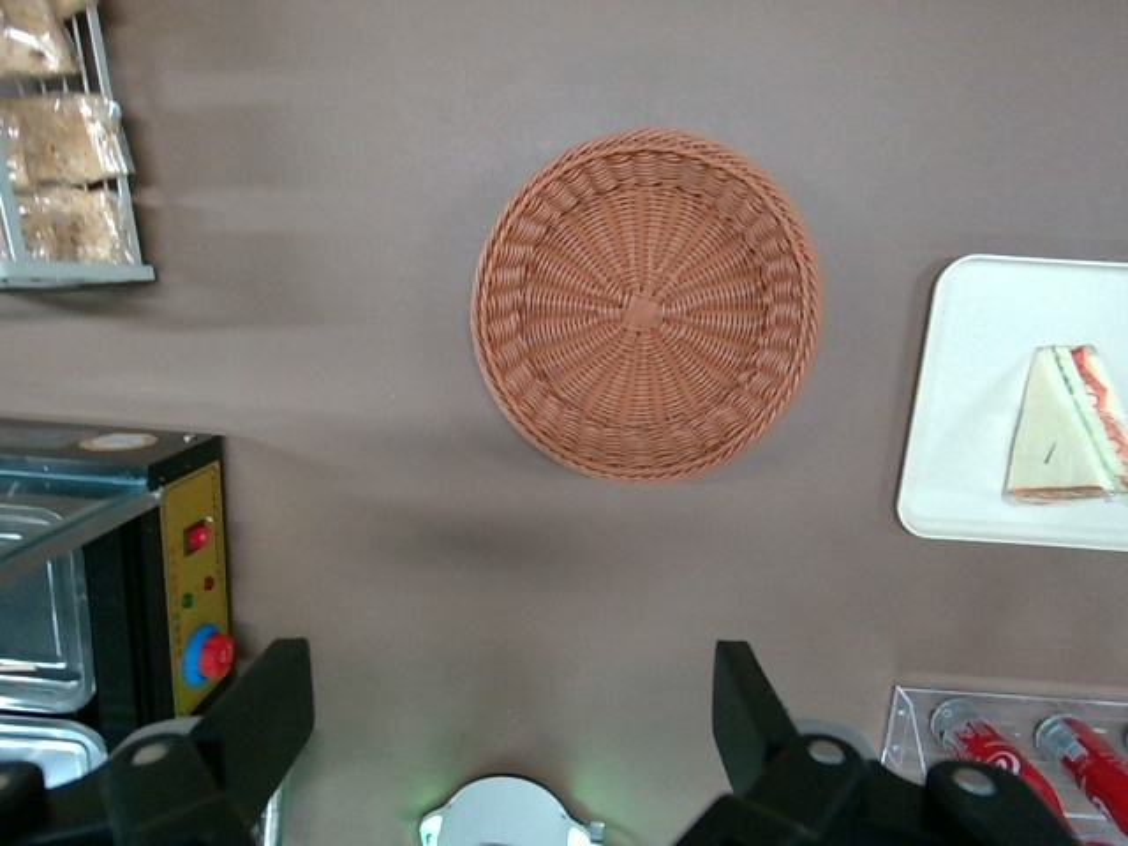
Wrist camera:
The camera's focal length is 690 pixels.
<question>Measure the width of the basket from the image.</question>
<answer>Looks like 291 mm.</answer>
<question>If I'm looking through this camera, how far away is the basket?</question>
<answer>612 mm or so.</answer>
